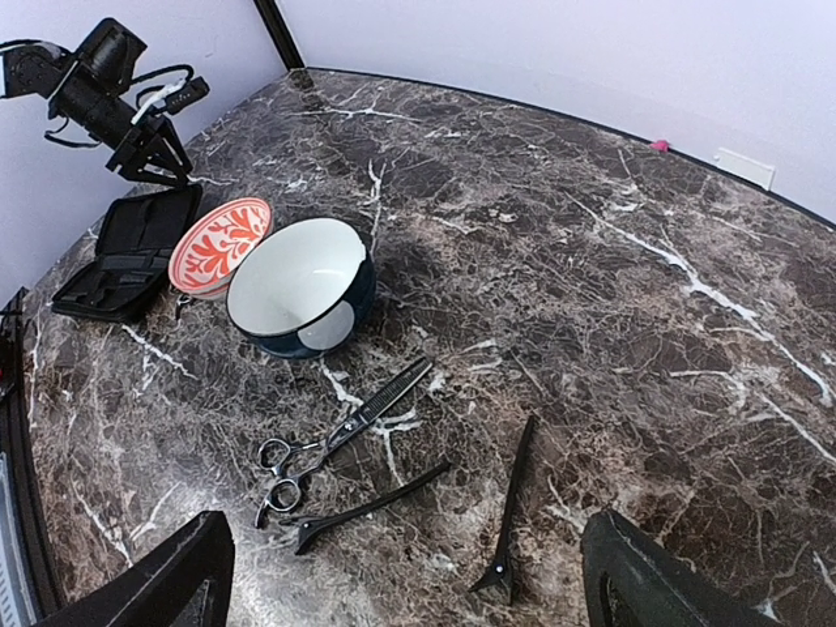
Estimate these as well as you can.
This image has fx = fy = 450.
When adding a border on one side to centre the orange-patterned bowl at (227, 234), which side is left without a border, right or left?
Right

From the wrist camera's view, on which side of the gripper, right or left, could another object sit without sharing the slim dark clip at (498, 574)'s side?
Left

